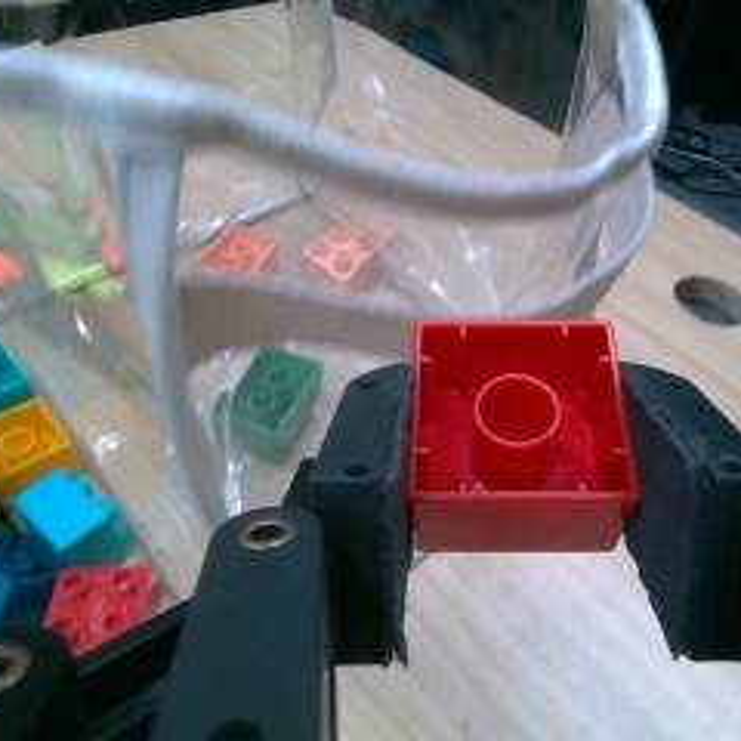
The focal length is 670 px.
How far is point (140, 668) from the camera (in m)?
0.063
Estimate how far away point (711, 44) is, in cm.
195.7
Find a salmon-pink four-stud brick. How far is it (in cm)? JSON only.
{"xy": [338, 260], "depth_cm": 36.9}
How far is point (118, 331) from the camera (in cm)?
34.6
